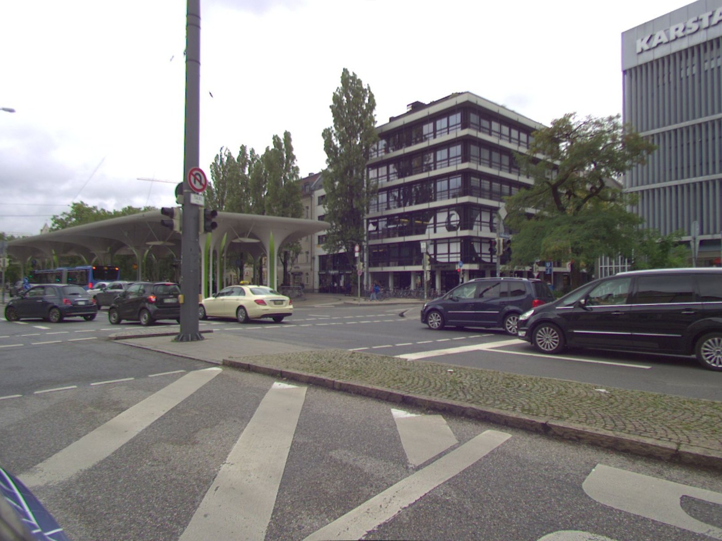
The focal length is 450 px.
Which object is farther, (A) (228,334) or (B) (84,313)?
(B) (84,313)

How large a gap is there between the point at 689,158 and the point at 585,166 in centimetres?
1992

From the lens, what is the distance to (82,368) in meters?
7.92

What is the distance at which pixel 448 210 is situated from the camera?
5145 centimetres

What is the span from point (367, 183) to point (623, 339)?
1890 inches

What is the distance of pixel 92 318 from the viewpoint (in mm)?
18828

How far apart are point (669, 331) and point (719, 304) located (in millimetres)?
860

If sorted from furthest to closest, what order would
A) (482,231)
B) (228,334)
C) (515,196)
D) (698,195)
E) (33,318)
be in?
1. (482,231)
2. (698,195)
3. (515,196)
4. (33,318)
5. (228,334)

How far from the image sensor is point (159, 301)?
16041mm

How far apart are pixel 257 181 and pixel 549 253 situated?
2597 inches

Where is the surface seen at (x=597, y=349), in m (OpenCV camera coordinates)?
(4.63, 1.50, 8.69)

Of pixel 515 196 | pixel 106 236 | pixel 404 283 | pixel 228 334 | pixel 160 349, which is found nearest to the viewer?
pixel 160 349

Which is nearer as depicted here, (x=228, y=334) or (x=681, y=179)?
(x=228, y=334)

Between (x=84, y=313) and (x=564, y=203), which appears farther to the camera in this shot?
(x=564, y=203)

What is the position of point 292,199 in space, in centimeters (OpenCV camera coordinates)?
(-1097, -1099, 7235)

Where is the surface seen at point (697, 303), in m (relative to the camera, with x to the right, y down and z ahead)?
(5.78, 0.55, 7.55)

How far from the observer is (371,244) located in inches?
2363

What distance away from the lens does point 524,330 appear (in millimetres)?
12510

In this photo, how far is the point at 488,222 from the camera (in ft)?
170

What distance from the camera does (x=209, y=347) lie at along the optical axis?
9849 millimetres

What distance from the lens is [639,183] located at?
1326 inches

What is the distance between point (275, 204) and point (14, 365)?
72.5 m

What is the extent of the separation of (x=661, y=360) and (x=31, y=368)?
11363 millimetres
